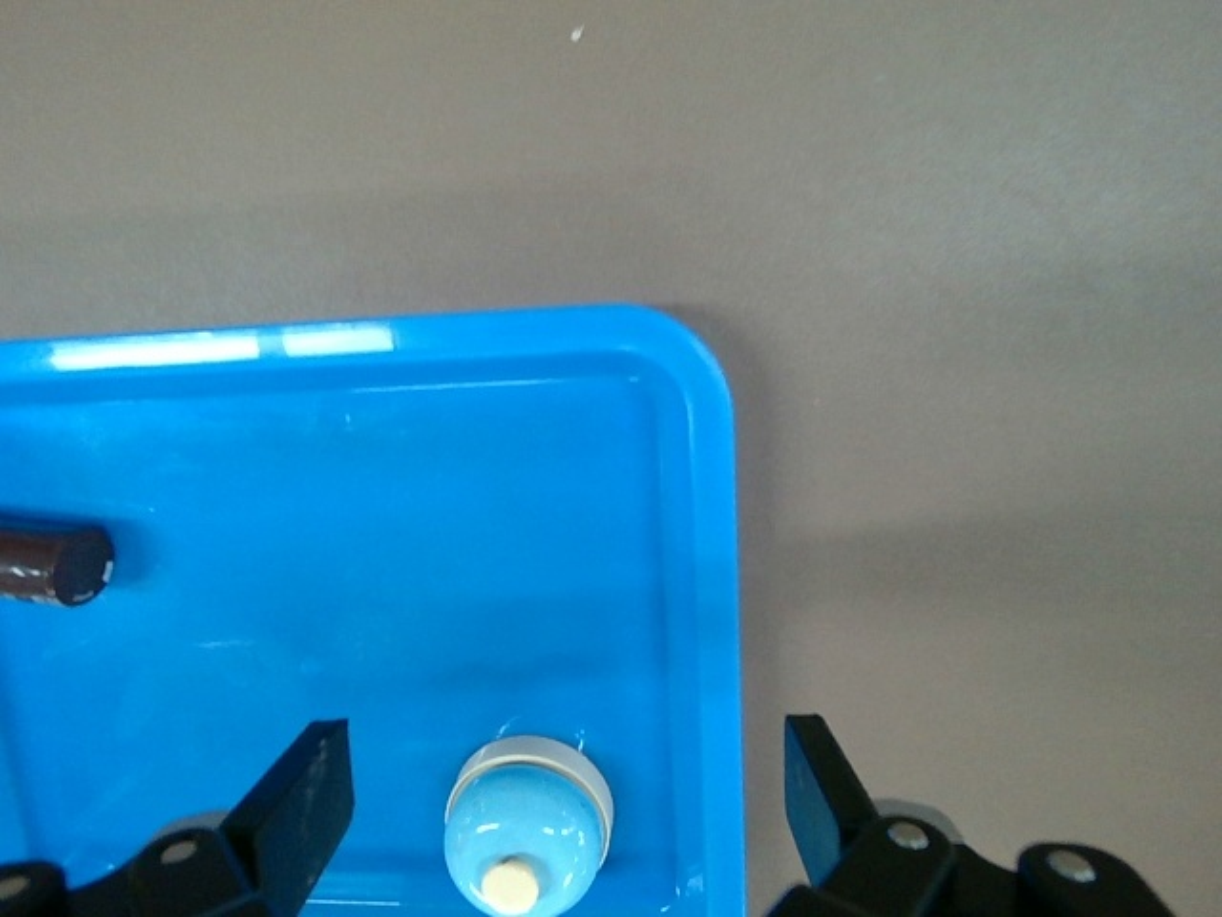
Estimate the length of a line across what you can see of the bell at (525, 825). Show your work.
True span ≈ 6.0 cm
Endpoints: (445, 825), (611, 825)
Apparent span = 611 − 445 = 166 px
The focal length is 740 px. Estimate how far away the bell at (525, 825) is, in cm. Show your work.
Distance = focal length × true span ÷ apparent span = 740 × 6.0 ÷ 166 = 26.7 cm
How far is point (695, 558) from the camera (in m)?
0.236
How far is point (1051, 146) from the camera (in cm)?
23.2
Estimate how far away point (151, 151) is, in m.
0.259
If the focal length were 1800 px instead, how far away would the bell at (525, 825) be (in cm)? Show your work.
Distance = focal length × true span ÷ apparent span = 1800 × 6.0 ÷ 166 = 65.1 cm
